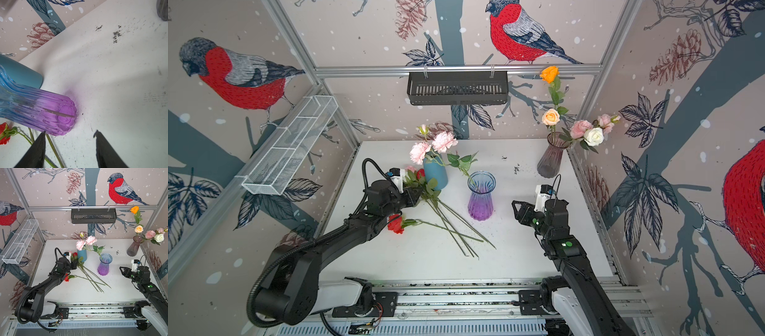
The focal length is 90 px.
1. Quick one: fingertip distance to the purple vase at x=31, y=104?
The purple vase at x=31, y=104 lies roughly 11.2 cm from the fingertips.
